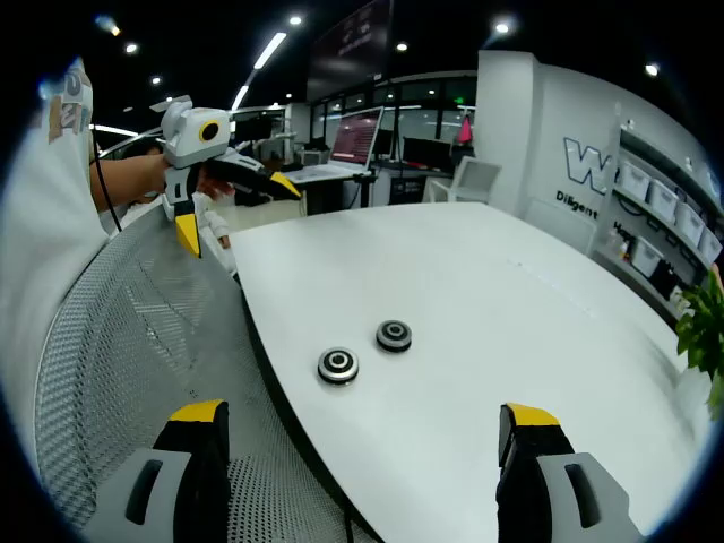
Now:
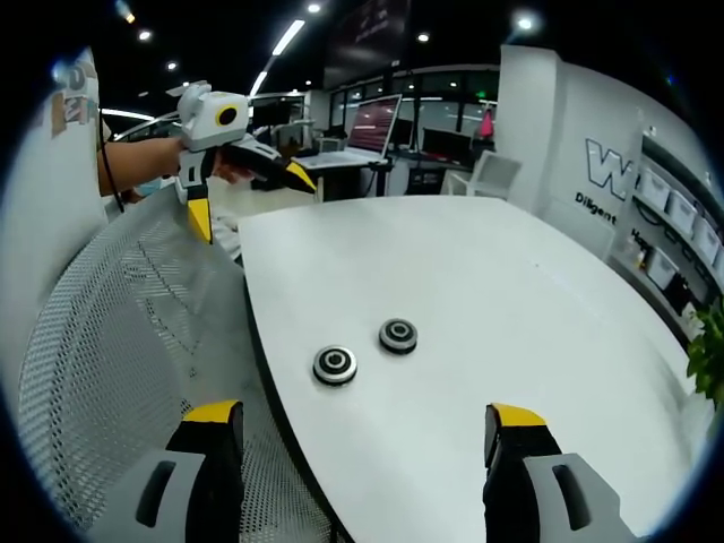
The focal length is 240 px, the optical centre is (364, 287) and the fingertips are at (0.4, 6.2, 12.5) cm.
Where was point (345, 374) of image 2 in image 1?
[348, 373]
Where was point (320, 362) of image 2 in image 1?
[324, 363]
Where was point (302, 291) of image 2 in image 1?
[298, 300]
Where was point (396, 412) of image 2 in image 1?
[399, 406]
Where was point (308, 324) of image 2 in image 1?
[307, 329]
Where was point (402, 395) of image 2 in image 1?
[402, 390]
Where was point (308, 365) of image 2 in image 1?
[313, 366]
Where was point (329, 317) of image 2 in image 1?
[327, 322]
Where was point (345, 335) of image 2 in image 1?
[343, 336]
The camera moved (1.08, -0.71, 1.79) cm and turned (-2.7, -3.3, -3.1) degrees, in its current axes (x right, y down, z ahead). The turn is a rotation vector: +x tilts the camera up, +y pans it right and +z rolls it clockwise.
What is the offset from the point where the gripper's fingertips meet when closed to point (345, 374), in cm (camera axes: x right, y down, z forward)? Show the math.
Match in image 1: (348, 373)
Lens distortion: small
Without the rotation = (348, 373) rotated by (2.7, 3.3, 3.1) degrees = (358, 360)
Shift in y = 360 - 374 = -14 px
Pixels from centre = 360 - 287 = 73 px
Depth = (focal length * move down - pixels from centre * move ahead) / shift = (240 * (-0.71) - 73 * 1.79) / (-14) = (-170.4 - 130.67) / (-14) = -301.07 / (-14) = 21.5 cm
Right of the camera ~ -1.8 cm
Down from the camera ~ 8.2 cm
Offset = (right, down, depth) - fingertips = (-1.8, 8.2, 21.5) - (0.4, 6.2, 12.5) = (-2.2, 2.0, 9.0) cm
If I closed now, would that point be between the fingertips? no
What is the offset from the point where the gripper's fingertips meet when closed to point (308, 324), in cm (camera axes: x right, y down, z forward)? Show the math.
Match in image 1: (307, 329)
Lens distortion: small
Without the rotation = (307, 329) rotated by (2.7, 3.3, 3.1) degrees = (320, 314)
Shift in x = 320 - 308 = 12 px
Pixels from centre = 320 - 364 = -44 px
Depth = (focal length * move right - pixels from centre * move ahead) / shift = (240 * 1.08 - (-44) * 1.79) / 12 = (259.2 - (-78.76)) / 12 = 337.96 / 12 = 28.2 cm
Right of the camera ~ -6.8 cm
Down from the camera ~ 4.4 cm
Offset = (right, down, depth) - fingertips = (-6.8, 4.4, 28.2) - (0.4, 6.2, 12.5) = (-7.2, -1.8, 15.7) cm
If I closed now, would that point be between the fingertips? no
